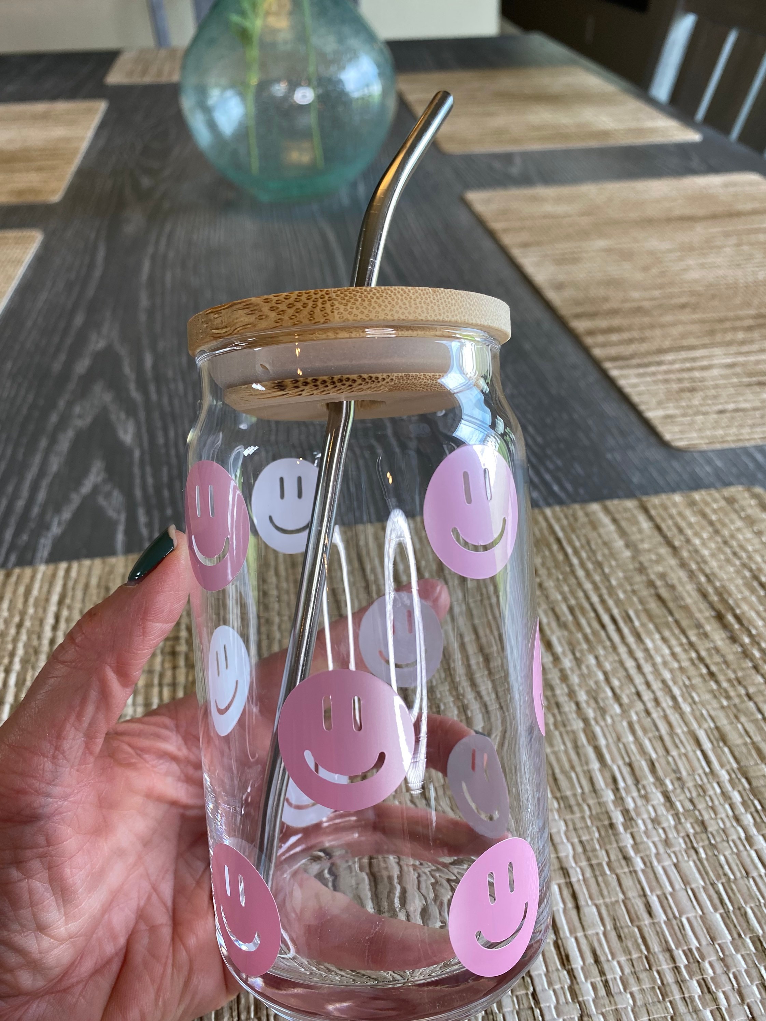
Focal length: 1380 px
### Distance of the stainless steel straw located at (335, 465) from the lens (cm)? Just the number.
31.6

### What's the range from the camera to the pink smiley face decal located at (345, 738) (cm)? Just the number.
29.6

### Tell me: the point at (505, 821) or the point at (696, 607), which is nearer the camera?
point at (505, 821)

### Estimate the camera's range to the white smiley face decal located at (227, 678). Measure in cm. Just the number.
32.3

